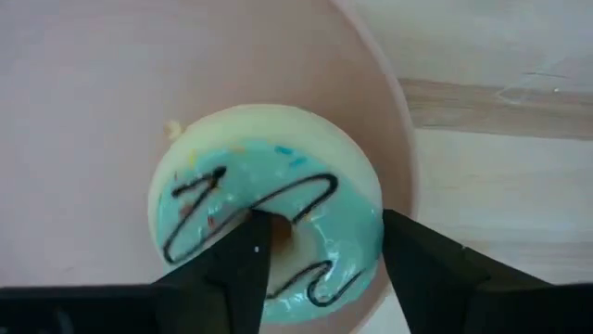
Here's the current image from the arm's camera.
In 3D, how far are the fingertips from the light blue donut seen at (x=264, y=166) in centimetres? Use a full sentence.
Answer: The light blue donut seen at (x=264, y=166) lies roughly 3.6 centimetres from the fingertips.
